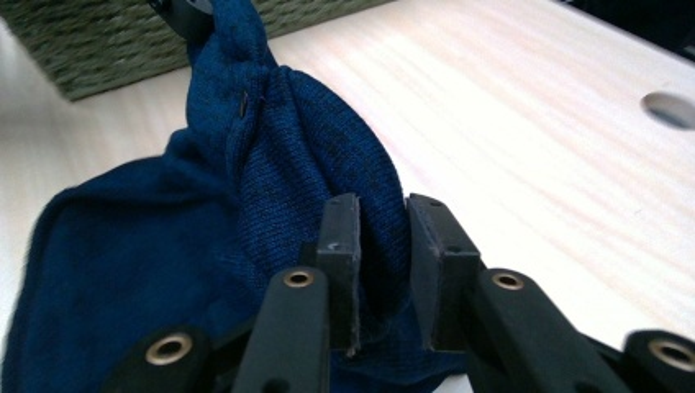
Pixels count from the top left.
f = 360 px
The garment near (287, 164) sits 10.6 centimeters from the camera.
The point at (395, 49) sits 34.7 centimeters from the camera.
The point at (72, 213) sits 21.4 centimeters from the camera.
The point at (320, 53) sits 34.3 centimeters from the camera.
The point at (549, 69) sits 33.2 centimeters from the camera.
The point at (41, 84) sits 32.2 centimeters from the camera.
